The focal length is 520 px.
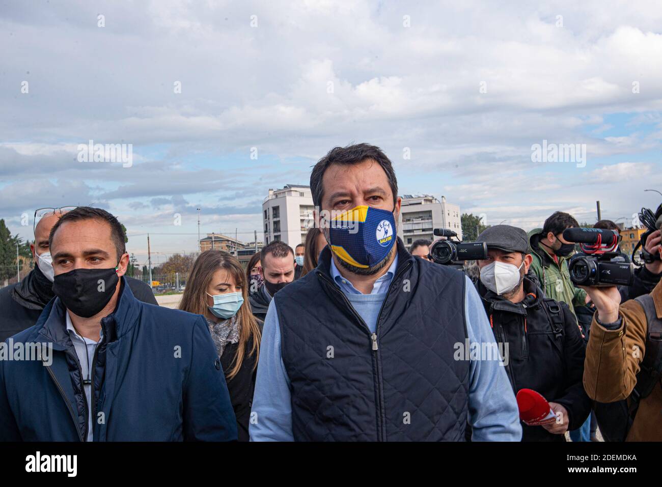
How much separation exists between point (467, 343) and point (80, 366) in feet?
5.69

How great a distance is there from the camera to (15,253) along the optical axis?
5544 centimetres

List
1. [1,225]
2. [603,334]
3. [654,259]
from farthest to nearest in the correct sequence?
[1,225] > [654,259] > [603,334]

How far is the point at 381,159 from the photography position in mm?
2291

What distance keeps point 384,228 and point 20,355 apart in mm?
1714

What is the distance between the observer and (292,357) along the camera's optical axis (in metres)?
2.04

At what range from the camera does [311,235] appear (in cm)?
488

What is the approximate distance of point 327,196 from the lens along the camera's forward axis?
7.43ft

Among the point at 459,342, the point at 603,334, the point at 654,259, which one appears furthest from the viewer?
the point at 654,259

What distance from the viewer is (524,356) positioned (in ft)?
10.4

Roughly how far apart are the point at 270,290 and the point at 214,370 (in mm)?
2580

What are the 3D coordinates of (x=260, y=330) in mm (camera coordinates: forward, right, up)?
(3977, -540, -671)

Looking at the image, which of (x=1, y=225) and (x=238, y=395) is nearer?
(x=238, y=395)

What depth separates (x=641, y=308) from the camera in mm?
2613

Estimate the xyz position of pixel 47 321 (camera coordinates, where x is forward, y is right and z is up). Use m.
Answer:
(2.45, -1.35, -0.37)

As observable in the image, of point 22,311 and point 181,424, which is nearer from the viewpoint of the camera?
point 181,424

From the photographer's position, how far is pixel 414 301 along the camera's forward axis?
2092mm

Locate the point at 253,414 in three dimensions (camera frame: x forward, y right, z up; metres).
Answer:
(2.12, -0.32, -0.71)

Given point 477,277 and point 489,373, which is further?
point 477,277

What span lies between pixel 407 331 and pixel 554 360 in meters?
1.58

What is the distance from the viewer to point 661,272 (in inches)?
137

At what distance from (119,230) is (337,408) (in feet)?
5.37

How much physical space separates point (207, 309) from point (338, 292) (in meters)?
2.17
